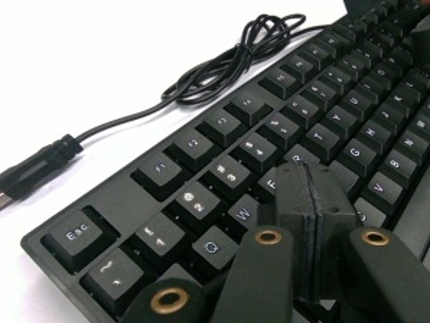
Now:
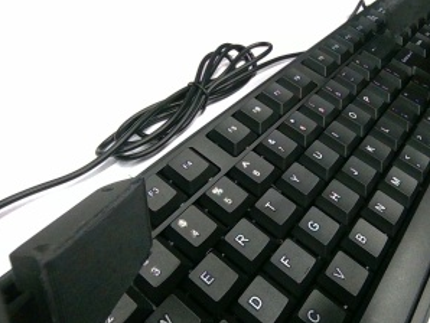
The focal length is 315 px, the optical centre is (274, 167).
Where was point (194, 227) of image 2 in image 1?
[258, 148]
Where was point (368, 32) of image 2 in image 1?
[390, 7]
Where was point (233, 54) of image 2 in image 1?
[269, 24]
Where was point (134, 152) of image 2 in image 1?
[194, 97]
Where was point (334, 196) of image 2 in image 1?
[370, 132]
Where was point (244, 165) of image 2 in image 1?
[294, 105]
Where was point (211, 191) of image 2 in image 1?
[269, 122]
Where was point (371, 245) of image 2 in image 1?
[403, 169]
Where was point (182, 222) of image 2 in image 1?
[248, 144]
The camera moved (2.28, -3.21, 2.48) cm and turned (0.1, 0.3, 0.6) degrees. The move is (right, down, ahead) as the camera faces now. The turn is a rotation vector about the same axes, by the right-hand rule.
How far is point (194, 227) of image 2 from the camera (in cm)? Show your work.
Same point in image 1: (258, 148)
Lens distortion: small
Without the rotation = (258, 148) rotated by (-0.1, -0.3, -0.6) degrees = (256, 149)
Parallax in y = 149 - 227 = -78 px
Pixels from centre = 149 - 167 = -18 px
Depth = (focal length * move down - pixels from centre * move ahead) / parallax = (315 * (-3.21) - (-18) * 2.48) / (-78) = (-1011.15 - (-44.64)) / (-78) = -966.51 / (-78) = 12.4 cm
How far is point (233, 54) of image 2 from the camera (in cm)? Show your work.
Same point in image 1: (269, 24)
Lens distortion: small
Without the rotation = (269, 24) rotated by (-0.1, -0.3, -0.6) degrees = (266, 25)
Parallax in x = 266 - 233 = 33 px
Pixels from centre = 266 - 274 = -8 px
Depth = (focal length * move right - pixels from centre * move ahead) / parallax = (315 * 2.28 - (-8) * 2.48) / 33 = (718.2 - (-19.84)) / 33 = 738.04 / 33 = 22.4 cm
